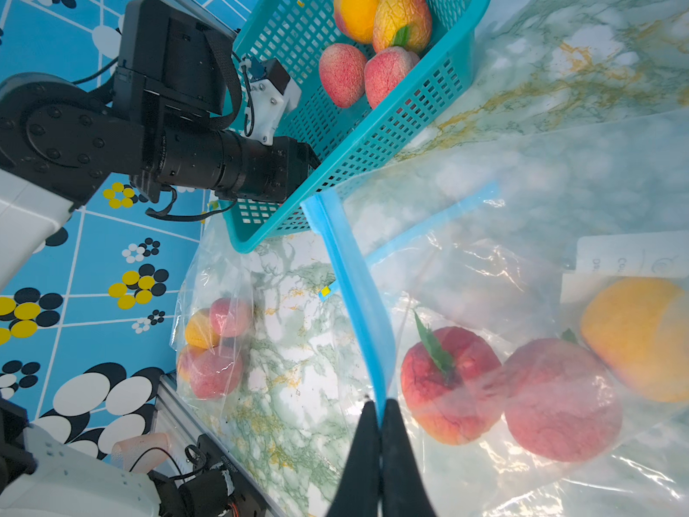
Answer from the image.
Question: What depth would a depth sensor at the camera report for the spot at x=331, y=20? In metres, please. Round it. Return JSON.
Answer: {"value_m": 0.41}

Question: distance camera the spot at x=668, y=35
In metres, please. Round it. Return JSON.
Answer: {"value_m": 0.20}

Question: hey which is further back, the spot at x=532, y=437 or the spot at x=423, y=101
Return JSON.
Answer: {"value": "spot at x=423, y=101"}

